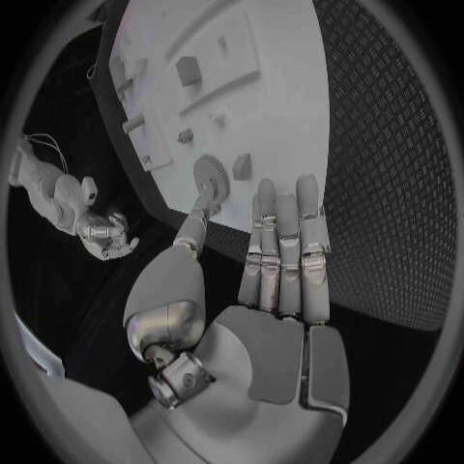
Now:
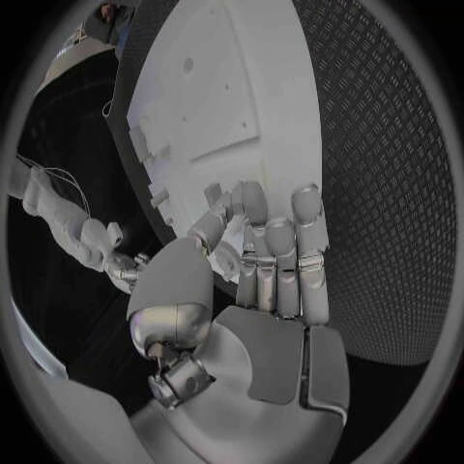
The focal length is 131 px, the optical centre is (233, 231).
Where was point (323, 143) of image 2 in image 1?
moved
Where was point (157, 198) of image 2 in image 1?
[130, 122]
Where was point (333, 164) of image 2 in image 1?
moved
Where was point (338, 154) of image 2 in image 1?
moved
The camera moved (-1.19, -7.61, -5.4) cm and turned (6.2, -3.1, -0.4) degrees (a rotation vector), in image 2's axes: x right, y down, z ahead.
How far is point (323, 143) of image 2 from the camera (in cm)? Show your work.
Same point in image 1: it moved, so can't triangulate
Depth ≈ 8.1 cm
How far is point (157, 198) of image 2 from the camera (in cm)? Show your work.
Same point in image 1: (130, 122)
Lens distortion: too large to triangulate
Depth ≈ 22.3 cm
